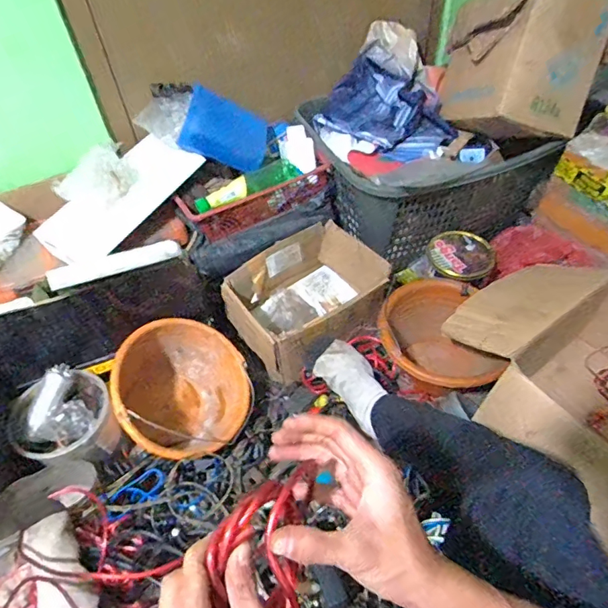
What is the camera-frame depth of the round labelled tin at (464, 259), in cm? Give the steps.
Opposite edges: (426, 255), (495, 255)
Real size across the view ≈ 15.4 cm
Apparent size = 495 - 426 = 69 px
Focal length ≈ 460 px
Depth = focal length * real size / apparent size = 460 * 15.4 / 69 = 102.7 cm
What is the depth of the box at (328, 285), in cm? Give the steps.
Opposite edges: (248, 346), (377, 254)
Real size across the view ≈ 34.4 cm
Apparent size = sqrt((377 - 248)^2 + (346 - 254)^2) = 158 px
Depth = focal length * real size / apparent size = 460 * 34.4 / 158 = 100.2 cm
